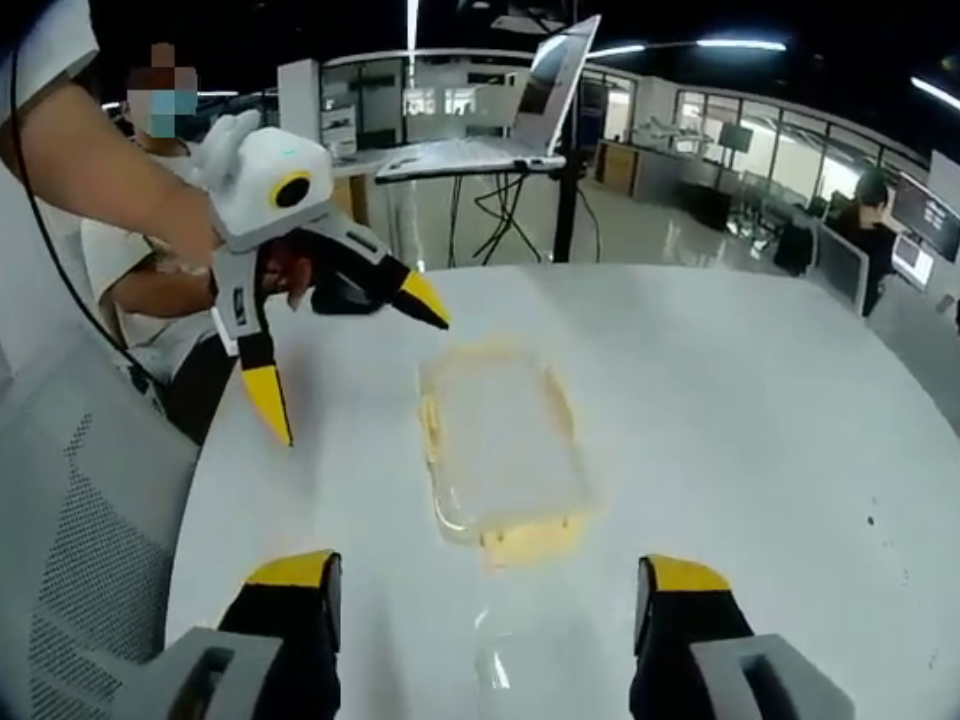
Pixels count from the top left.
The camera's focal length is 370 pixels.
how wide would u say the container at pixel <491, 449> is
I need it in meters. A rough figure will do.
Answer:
I'd put it at 0.11 m.
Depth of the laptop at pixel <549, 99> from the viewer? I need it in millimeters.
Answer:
452 mm or so.
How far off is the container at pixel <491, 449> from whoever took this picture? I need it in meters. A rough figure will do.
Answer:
0.27 m or so.
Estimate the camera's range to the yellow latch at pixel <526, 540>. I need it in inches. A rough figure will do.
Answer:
8 in, roughly.
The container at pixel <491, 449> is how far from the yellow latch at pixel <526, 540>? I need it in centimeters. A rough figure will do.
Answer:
They're about 8 cm apart.
